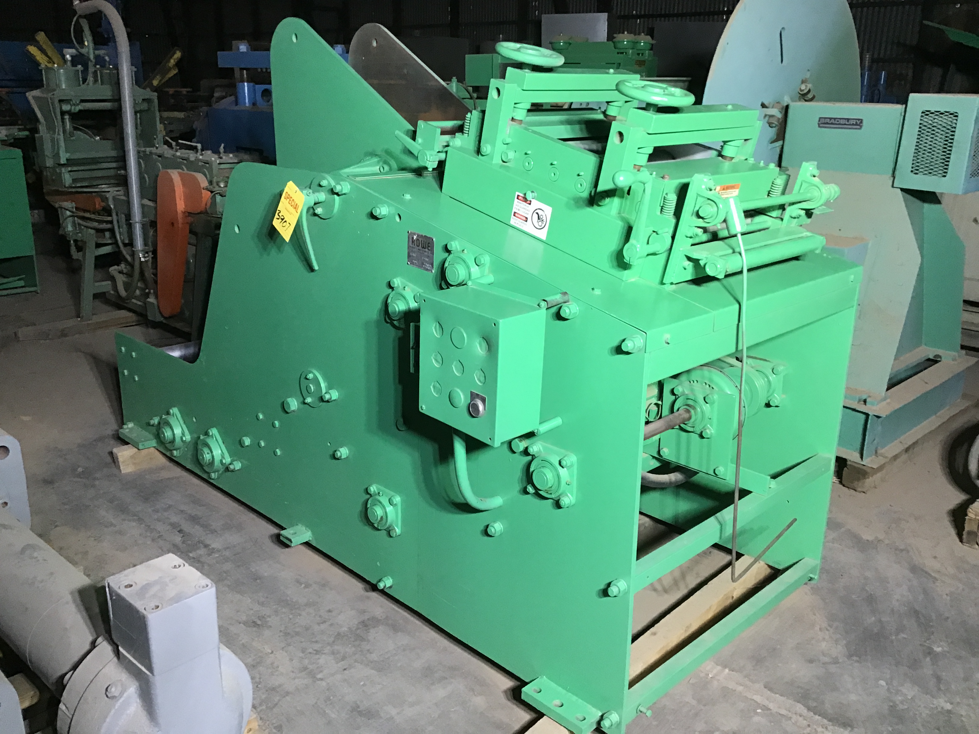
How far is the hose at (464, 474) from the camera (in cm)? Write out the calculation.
Edges: (452, 431), (498, 507)
Actual size: about 18.2 cm
Size in the image = sqrt((498 - 452)^2 + (507 - 431)^2) = 89 px
Focal length: about 880 px
Distance from the camera = focal length * actual size / size in the image = 880 * 18.2 / 89 = 180.0 cm
